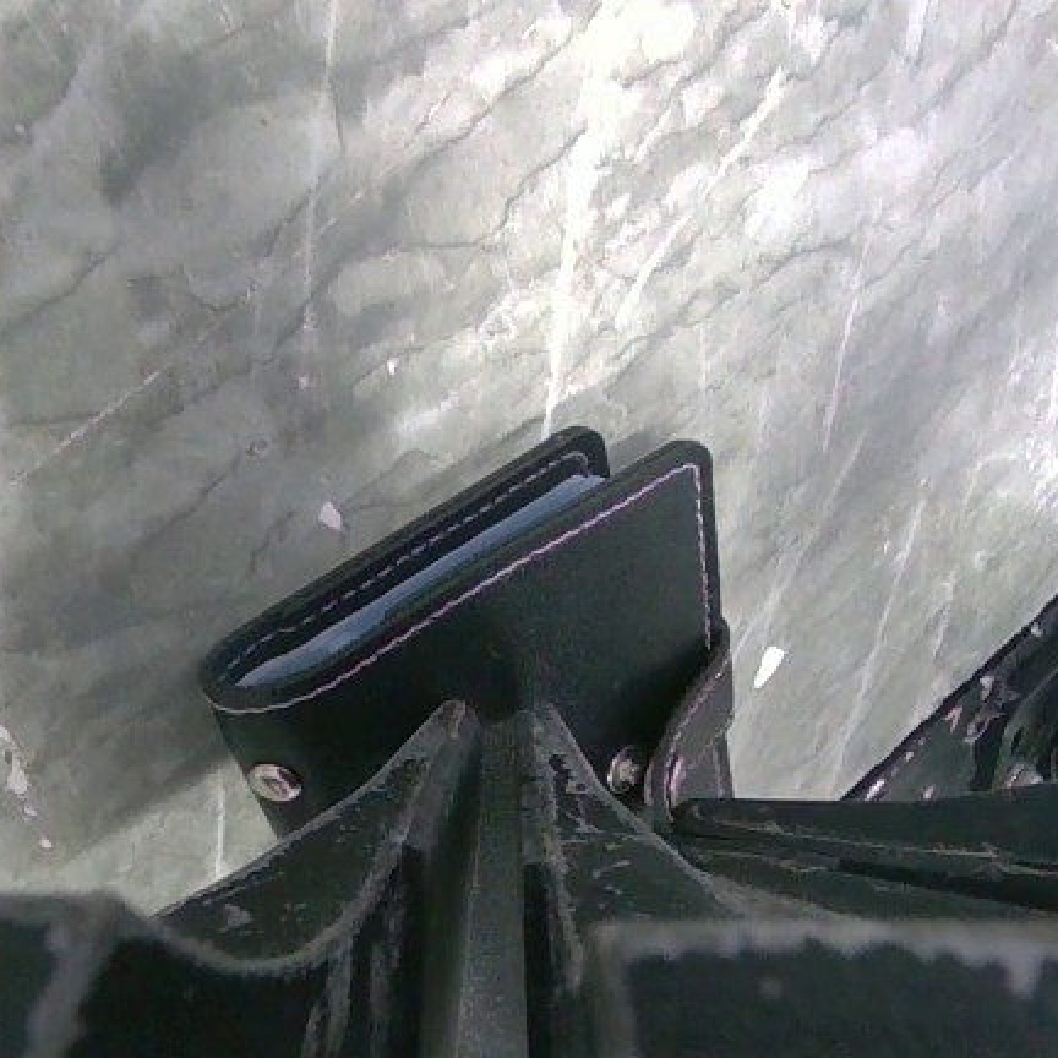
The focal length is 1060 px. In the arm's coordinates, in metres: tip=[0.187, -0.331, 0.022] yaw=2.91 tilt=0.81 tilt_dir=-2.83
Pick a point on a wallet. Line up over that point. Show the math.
Wallet: at (527, 601)
Going straight down, the gripper lands at: (413, 663)
Gap right in the picture ≈ 0.009 m
Gap up in the picture ≈ 0.014 m
Picture right, in the arm's axes = (cos(yaw), sin(yaw)) = (cos(2.91), sin(2.91)) = (-0.973, 0.230)
Picture up, in the arm's axes = (-sin(yaw), cos(yaw)) = (-0.230, -0.973)
Move = gap right · picture right + gap up · picture up = 0.009 · (-0.973, 0.230) + 0.014 · (-0.230, -0.973) = (-0.012, -0.012) m
Target = tip + move = (0.187, -0.331) + (-0.012, -0.012) = (0.175, -0.343) m
Distance to move = √((-0.012)² + (-0.012)²) = 0.017 m
Already lined up (within 0.02 m)? 0.017 < 0.02, so yes
